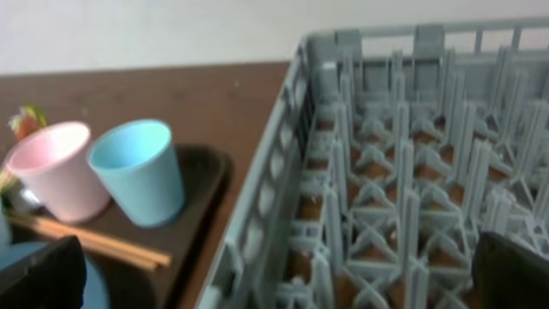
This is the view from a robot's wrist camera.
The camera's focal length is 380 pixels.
Question: To tow the white-pink cup near x=30, y=162 toward the nearer side edge of the picture, do you pull it right?
Answer: No

Question: Is less or more of the light-blue cup near x=132, y=153 found on the photo's right half than on its left half?
Answer: Less

